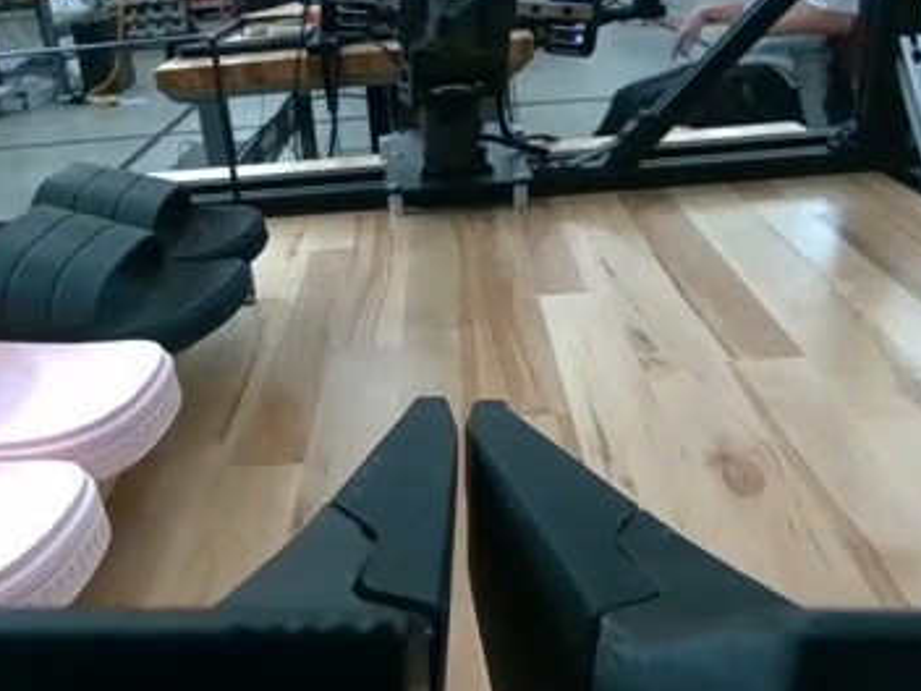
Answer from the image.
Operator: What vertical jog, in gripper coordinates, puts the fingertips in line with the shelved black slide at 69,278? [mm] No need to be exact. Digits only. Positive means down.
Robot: 76
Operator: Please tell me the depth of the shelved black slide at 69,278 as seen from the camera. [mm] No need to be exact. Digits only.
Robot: 408
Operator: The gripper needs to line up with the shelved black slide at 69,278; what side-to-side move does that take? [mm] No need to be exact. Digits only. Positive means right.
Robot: -167
